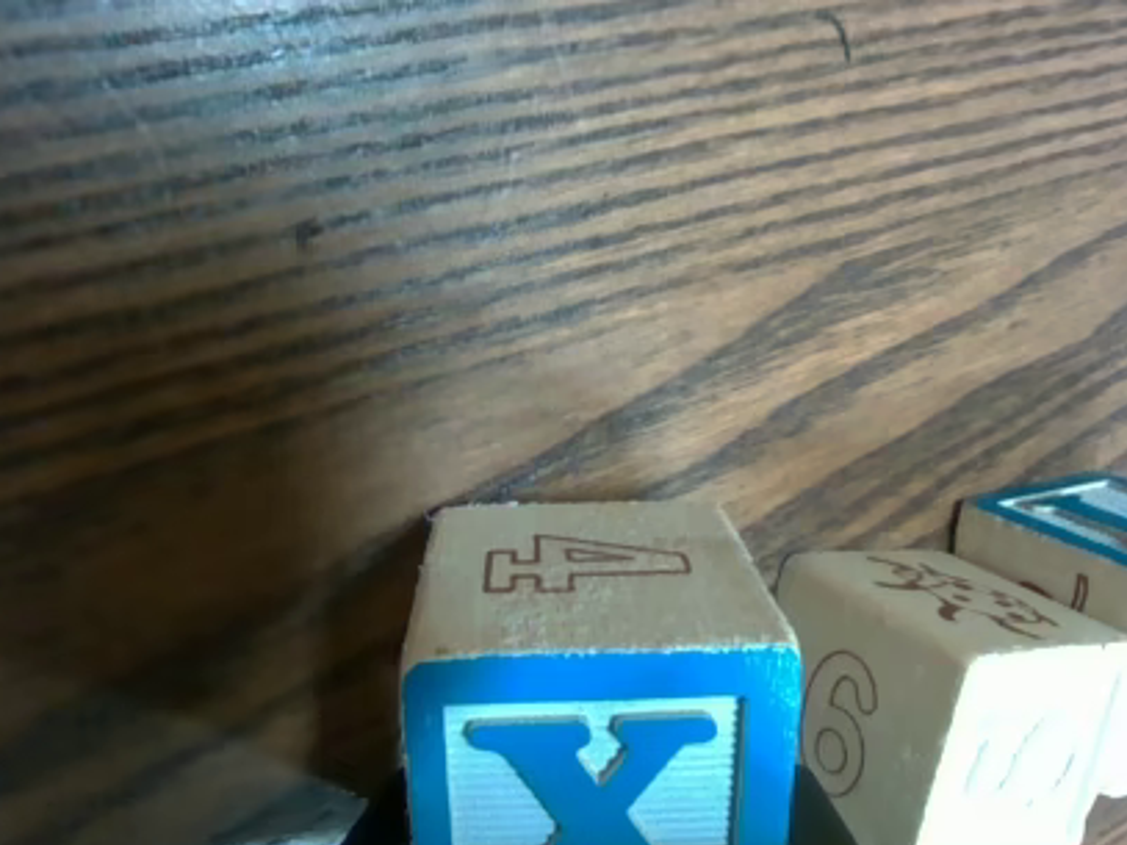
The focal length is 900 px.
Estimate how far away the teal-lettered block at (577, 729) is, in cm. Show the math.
True size ≈ 3.0 cm
Opposite edges: (405, 733), (796, 726)
Size in pixels = sqrt((796 - 405)^2 + (733 - 726)^2) = 391 px
Depth = focal length * true size / size in pixels = 900 * 3.0 / 391 = 6.9 cm
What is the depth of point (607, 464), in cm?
10.0
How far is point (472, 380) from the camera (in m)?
0.090
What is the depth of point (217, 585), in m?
0.086
